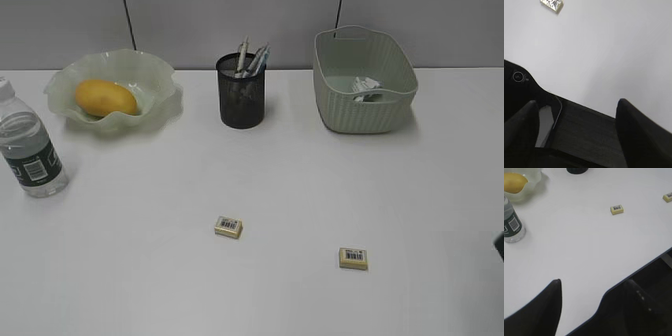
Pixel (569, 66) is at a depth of 29.5 cm.
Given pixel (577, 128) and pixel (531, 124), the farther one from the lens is pixel (577, 128).
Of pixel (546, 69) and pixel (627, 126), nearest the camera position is pixel (627, 126).
